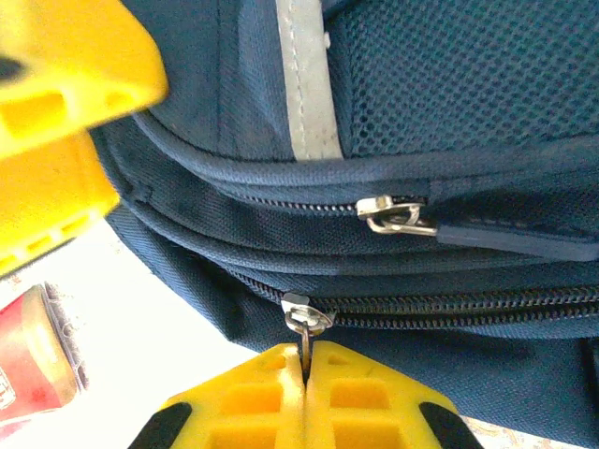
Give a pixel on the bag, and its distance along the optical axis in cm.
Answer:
[469,93], 6.9 cm

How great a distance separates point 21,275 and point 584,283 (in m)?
0.299

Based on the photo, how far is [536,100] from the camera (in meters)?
0.065

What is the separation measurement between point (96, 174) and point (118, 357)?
150mm

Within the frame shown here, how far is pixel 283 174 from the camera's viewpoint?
7.6 cm

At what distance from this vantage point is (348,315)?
0.094m

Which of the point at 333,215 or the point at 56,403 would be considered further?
the point at 56,403

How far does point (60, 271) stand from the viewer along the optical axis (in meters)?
0.235

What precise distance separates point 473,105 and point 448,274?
0.131 ft

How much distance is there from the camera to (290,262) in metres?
0.088

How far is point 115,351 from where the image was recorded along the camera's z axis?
0.217 metres

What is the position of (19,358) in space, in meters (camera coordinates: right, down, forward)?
(-0.177, 0.084, 0.227)

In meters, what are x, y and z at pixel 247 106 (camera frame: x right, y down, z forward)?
(-0.012, -0.027, 0.082)

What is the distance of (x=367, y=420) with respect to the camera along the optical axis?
0.059 meters

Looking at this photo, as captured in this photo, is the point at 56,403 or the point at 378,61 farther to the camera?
the point at 56,403

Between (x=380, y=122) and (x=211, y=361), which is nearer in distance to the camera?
(x=380, y=122)

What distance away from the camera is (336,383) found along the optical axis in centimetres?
7.1

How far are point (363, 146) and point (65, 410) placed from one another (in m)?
0.249
